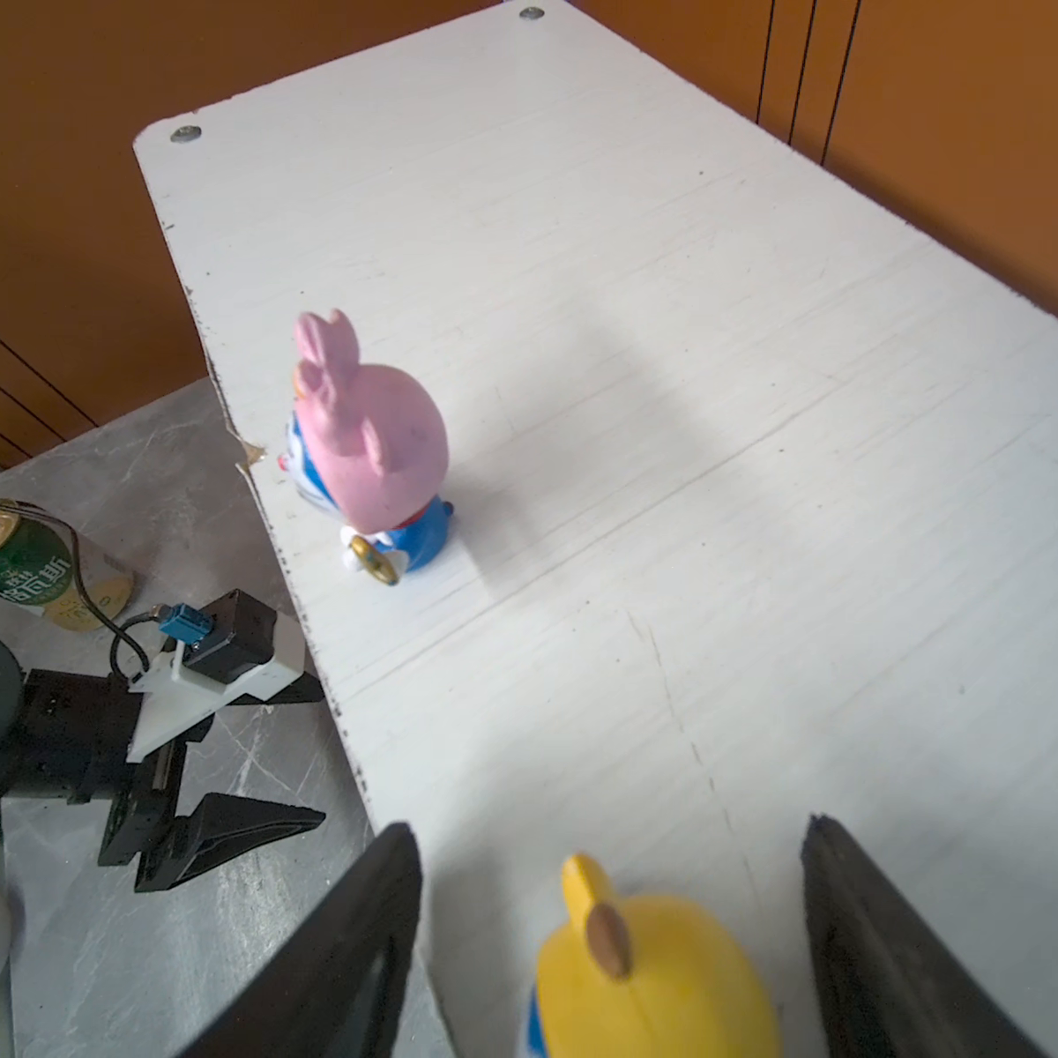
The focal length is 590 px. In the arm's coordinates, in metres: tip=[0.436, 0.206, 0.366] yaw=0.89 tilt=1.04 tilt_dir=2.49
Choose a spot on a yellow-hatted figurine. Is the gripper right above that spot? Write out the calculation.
Yellow-hatted figurine: pixel (649, 986)
Spot straight below the gripper: (615, 859)
Error right in the picture ≈ 0.005 m
Error up in the picture ≈ -0.014 m
Picture right, in the arm's axes = (cos(yaw), sin(yaw)) = (cos(0.89), sin(0.89)) = (0.629, 0.777)
Picture up, in the arm's axes = (-sin(yaw), cos(yaw)) = (-0.777, 0.629)
Move = error right · picture right + error up · picture up = 0.005 · (0.629, 0.777) + (-0.014) · (-0.777, 0.629) = (0.014, -0.005) m
Goal = tip + move = (0.436, 0.206) + (0.014, -0.005) = (0.450, 0.201) m
Length of the move = √(0.014² + (-0.005)²) = 0.015 m
Lined up (within 0.02 m)? 0.015 < 0.02, so yes
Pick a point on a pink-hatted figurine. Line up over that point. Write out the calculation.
Pink-hatted figurine: pixel (367, 431)
Spot straight below the gripper: (615, 859)
Error right in the picture ≈ -0.038 m
Error up in the picture ≈ 0.052 m
Picture right, in the arm's axes = (cos(yaw), sin(yaw)) = (cos(0.89), sin(0.89)) = (0.629, 0.777)
Picture up, in the arm's axes = (-sin(yaw), cos(yaw)) = (-0.777, 0.629)
Move = error right · picture right + error up · picture up = -0.038 · (0.629, 0.777) + 0.052 · (-0.777, 0.629) = (-0.064, 0.003) m
Goal = tip + move = (0.436, 0.206) + (-0.064, 0.003) = (0.372, 0.209) m
Length of the move = √((-0.064)² + 0.003²) = 0.064 m
Already lined up (within 0.02 m)? 0.064 ≥ 0.02, so no
